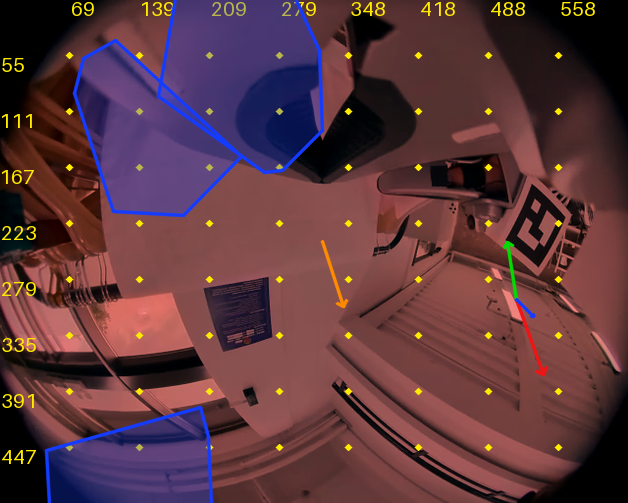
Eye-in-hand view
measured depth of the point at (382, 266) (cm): 141
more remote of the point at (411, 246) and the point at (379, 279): point at (411, 246)
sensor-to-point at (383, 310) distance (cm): 160
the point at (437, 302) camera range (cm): 195
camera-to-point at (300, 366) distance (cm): 111
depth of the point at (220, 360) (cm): 66
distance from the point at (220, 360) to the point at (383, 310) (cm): 164
